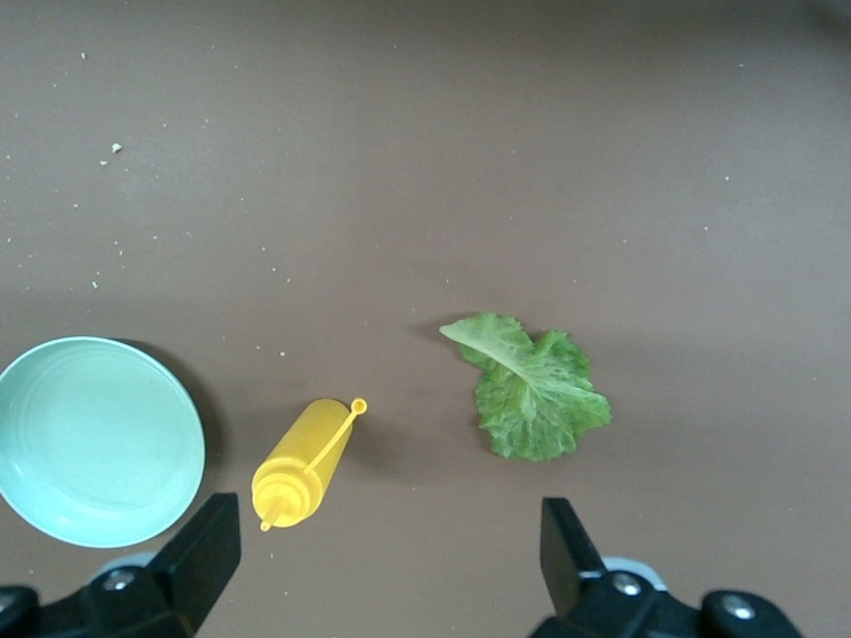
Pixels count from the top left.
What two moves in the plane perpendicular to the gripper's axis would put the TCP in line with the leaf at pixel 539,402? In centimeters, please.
To center the leaf at pixel 539,402 on the tool axis, the gripper moves 11.1 cm to the right and 4.5 cm down.
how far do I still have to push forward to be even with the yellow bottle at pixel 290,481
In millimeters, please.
Around 161 mm forward.
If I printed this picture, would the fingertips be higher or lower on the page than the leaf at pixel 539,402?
The fingertips are lower in the picture.
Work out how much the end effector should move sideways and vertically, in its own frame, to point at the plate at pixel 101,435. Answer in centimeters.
The sideways and vertical offset from the gripper's axis to the plate at pixel 101,435 is 29.2 cm to the left and 8.3 cm down.
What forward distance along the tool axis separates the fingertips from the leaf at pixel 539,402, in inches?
About 11.3 in along the axis.
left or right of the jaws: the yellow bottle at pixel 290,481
I'm going with left.
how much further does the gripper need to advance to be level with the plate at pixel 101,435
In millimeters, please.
307 mm or so.
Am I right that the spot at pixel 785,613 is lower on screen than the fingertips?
Yes.
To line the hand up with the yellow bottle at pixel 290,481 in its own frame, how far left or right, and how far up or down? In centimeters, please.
It's 7.7 cm to the left and 6.2 cm down in the gripper's frame.
